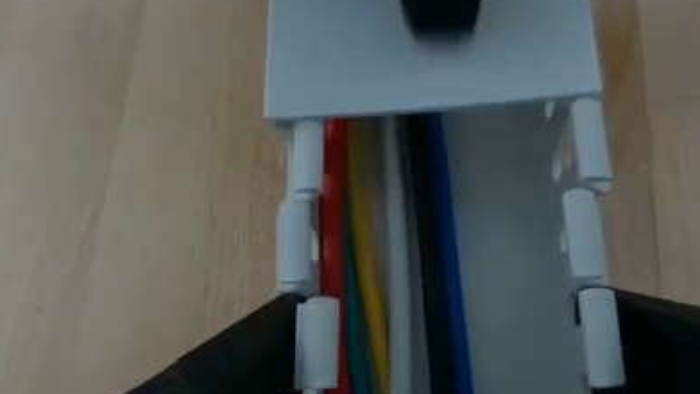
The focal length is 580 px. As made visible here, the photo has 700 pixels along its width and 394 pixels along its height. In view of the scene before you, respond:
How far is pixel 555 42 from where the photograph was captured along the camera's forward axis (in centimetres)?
9.4

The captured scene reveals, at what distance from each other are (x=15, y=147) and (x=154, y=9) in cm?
4.9

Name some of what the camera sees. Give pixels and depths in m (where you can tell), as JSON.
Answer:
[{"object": "cables", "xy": [396, 337]}, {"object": "flat pale cover", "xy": [426, 58], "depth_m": 0.096}]

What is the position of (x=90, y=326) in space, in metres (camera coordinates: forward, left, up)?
(0.131, 0.057, -0.029)

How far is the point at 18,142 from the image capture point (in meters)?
0.15

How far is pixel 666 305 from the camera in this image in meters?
0.08

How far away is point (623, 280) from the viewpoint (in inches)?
4.37

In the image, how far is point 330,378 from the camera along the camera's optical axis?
8.8 centimetres

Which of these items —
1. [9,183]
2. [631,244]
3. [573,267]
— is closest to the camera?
[573,267]

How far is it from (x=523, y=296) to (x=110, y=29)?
12.3cm

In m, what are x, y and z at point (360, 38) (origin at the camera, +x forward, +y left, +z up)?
(0.099, -0.002, 0.027)

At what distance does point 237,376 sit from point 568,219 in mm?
55

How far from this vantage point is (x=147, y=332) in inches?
5.04

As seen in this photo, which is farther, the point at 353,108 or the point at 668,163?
the point at 668,163

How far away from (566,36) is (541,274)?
4.4 cm

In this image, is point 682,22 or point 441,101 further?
point 682,22

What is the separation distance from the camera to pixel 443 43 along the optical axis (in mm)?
96

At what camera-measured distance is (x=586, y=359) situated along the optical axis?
8.9 cm
